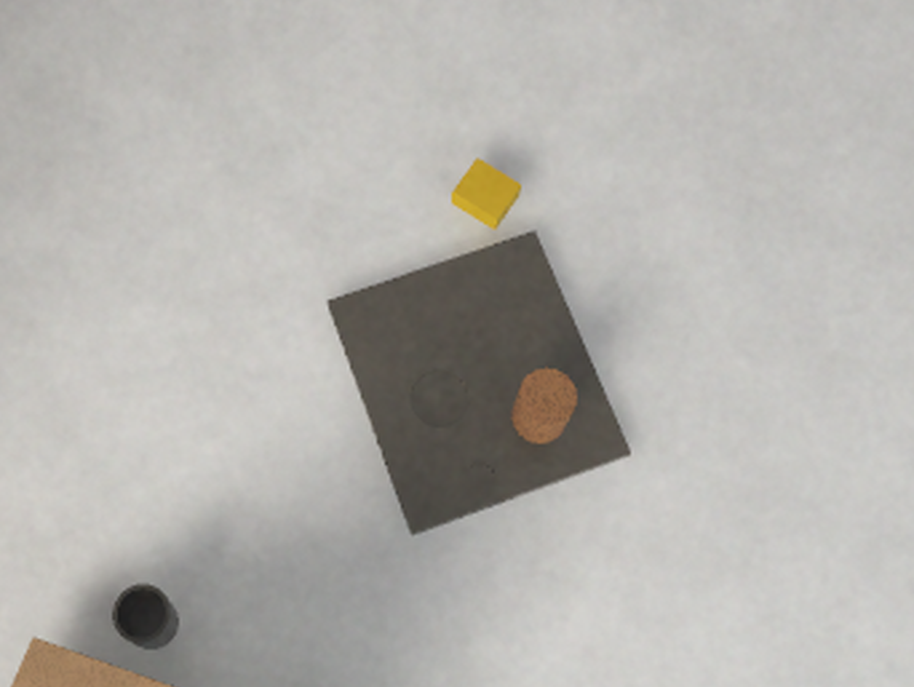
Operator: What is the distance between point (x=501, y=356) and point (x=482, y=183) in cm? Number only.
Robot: 12
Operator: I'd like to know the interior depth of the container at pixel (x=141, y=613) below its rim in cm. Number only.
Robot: 4
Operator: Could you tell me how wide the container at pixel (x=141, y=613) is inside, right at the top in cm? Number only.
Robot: 3
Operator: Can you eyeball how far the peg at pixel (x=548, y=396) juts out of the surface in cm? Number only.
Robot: 5
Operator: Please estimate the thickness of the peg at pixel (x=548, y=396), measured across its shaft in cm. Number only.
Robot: 4
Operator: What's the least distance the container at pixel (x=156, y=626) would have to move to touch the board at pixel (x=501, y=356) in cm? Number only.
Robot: 15
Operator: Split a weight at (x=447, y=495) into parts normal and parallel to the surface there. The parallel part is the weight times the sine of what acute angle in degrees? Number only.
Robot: 1
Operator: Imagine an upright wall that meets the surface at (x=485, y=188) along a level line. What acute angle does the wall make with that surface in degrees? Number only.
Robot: 89
